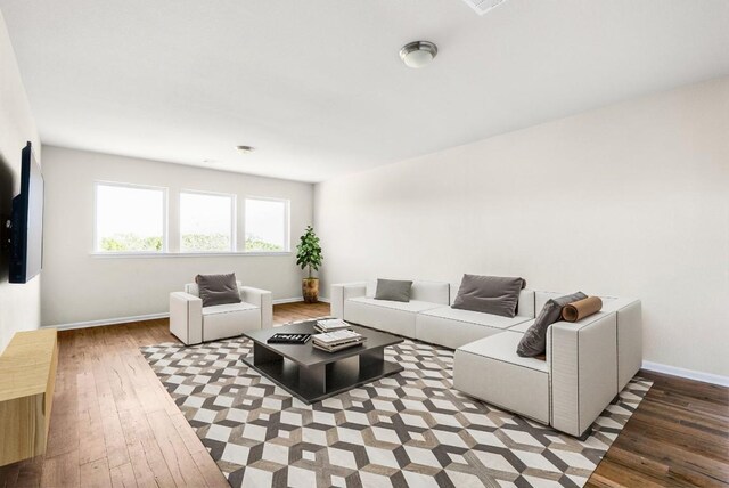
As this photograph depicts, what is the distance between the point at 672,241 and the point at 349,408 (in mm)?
3196

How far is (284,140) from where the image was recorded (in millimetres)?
4438

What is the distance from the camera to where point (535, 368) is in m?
2.26

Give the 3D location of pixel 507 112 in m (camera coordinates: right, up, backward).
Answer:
(1.49, 1.37, -3.53)

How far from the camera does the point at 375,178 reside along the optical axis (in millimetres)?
6031

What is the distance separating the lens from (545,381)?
2199mm

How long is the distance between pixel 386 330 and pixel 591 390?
254cm

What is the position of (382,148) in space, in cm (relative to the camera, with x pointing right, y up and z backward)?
(25, 136, -486)

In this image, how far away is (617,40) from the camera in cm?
228

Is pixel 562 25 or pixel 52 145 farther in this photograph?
pixel 52 145

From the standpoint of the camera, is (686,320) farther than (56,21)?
Yes

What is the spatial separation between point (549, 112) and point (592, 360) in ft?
8.39

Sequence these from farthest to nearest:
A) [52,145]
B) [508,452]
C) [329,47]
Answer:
[52,145], [329,47], [508,452]

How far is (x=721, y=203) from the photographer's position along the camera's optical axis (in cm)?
284

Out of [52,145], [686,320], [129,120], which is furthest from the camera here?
[52,145]

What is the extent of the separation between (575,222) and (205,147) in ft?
15.5

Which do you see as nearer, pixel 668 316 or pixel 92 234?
pixel 668 316

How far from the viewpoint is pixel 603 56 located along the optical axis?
248cm

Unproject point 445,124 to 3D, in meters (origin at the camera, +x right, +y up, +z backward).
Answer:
(0.94, 1.37, -3.90)

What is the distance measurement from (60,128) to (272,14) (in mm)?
3507

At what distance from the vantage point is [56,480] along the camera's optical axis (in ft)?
5.72

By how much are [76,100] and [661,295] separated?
18.9 feet

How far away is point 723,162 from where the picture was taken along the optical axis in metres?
2.84
